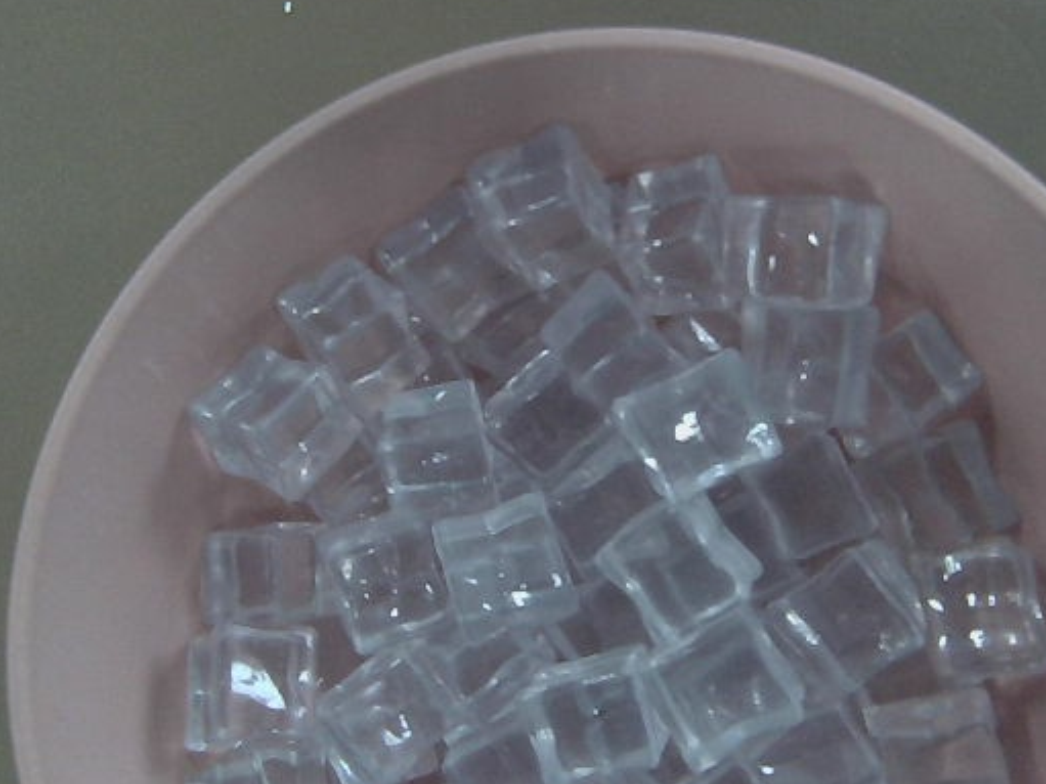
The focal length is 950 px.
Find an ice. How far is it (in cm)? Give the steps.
Location: (273, 424)
Edge pixels: (226, 470), (325, 371)
Span in pixels = sqrt((325 - 226)**2 + (470 - 371)**2) = 140 px
Physical span ~ 2.8 cm
Distance from the camera = focal length * physical span / span in pixels = 950 * 2.8 / 140 = 19.0 cm
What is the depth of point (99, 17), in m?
0.268
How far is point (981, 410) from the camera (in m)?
0.194
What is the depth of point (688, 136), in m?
0.182
